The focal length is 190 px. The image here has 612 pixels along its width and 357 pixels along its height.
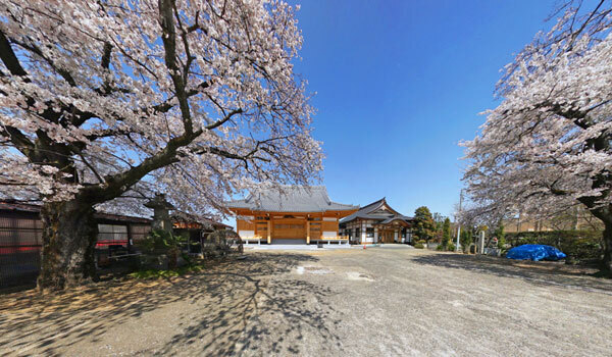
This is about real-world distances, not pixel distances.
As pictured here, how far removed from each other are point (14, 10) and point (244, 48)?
12.8 feet

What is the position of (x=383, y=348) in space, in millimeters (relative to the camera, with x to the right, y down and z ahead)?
(1111, 2451, 2680)

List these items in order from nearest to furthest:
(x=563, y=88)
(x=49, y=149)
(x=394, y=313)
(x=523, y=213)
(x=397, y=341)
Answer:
(x=397, y=341), (x=394, y=313), (x=49, y=149), (x=563, y=88), (x=523, y=213)

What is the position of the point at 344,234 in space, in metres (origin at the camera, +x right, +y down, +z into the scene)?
(5.66, 8.23, 27.48)

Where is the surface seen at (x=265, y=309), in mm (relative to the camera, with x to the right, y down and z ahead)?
(-822, 2673, 3787)

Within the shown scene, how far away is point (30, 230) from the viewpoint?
5.68 meters

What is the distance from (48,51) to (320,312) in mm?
7207

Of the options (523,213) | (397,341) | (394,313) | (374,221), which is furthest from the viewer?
(374,221)

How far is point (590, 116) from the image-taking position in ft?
22.3

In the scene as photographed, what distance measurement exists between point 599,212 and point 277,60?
42.9 ft

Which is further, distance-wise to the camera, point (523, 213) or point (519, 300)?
point (523, 213)

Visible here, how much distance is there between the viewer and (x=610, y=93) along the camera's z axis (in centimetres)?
561

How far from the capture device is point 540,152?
674cm

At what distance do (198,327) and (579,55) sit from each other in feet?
43.5

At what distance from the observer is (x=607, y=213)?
707cm

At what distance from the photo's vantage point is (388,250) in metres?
16.6

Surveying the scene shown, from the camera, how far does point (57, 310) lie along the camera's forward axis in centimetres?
358

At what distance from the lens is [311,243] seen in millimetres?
18312

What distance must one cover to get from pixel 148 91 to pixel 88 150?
292 cm

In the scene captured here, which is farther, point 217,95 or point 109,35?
point 217,95

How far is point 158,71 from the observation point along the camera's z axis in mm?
3816

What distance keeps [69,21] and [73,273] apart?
5575 mm

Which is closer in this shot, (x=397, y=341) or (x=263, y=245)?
(x=397, y=341)
